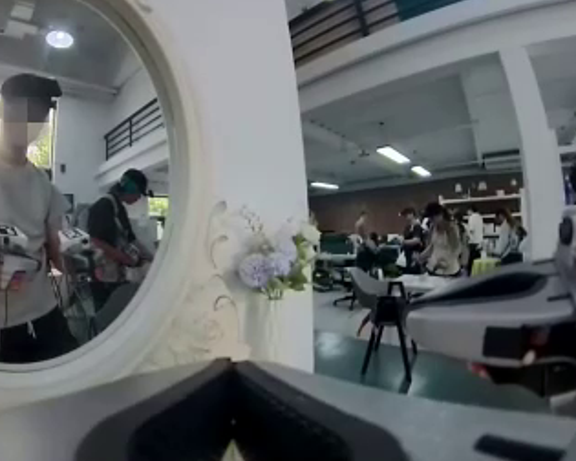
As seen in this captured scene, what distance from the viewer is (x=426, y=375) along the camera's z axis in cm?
194.4

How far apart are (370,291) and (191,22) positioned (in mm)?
1990

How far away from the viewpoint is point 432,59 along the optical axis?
6.920 ft

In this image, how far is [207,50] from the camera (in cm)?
47.2

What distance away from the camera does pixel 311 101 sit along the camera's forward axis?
2.99 metres

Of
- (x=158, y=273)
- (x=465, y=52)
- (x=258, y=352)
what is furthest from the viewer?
(x=465, y=52)

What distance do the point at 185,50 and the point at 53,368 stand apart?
0.55m

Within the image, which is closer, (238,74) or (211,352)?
(211,352)

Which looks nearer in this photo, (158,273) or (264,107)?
(158,273)

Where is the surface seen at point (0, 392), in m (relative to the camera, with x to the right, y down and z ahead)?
(-0.311, 0.192, 0.182)

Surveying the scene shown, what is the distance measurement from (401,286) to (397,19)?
8.379 feet

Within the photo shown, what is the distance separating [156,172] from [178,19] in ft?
0.99

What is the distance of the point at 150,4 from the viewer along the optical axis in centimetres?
34.7

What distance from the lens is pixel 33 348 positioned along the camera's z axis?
24.2 cm

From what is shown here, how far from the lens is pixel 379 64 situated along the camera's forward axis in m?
2.43

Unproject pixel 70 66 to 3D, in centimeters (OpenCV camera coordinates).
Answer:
(-31.2, -24.7, 29.0)

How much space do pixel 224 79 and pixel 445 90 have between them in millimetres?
3316

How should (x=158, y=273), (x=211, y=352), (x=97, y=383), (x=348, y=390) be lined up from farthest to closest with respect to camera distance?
(x=211, y=352) → (x=158, y=273) → (x=97, y=383) → (x=348, y=390)

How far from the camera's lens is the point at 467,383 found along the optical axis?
1776 millimetres

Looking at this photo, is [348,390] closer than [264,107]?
Yes

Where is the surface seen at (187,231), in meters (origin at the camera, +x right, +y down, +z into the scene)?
(-0.157, 0.002, 0.412)

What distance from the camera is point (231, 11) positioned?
1.800 ft

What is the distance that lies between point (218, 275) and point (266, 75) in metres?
0.52
